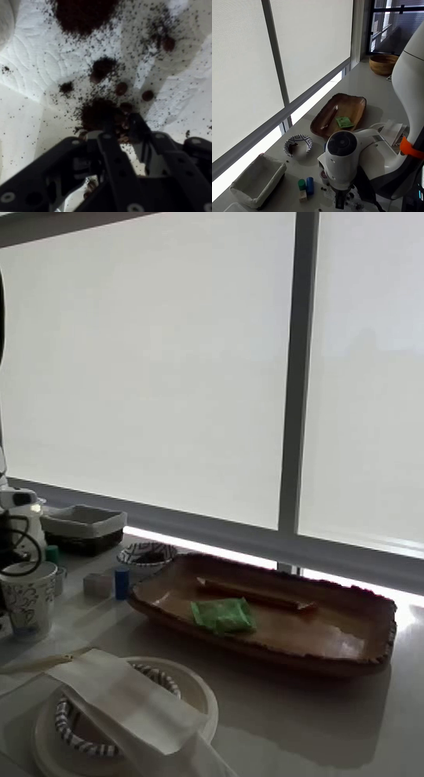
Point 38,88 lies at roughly 0.167m from the camera.
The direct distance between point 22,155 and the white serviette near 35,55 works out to 0.092m.
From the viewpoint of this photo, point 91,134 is 0.150m away.
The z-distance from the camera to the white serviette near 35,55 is 0.158m.
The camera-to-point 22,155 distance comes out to 0.190m.
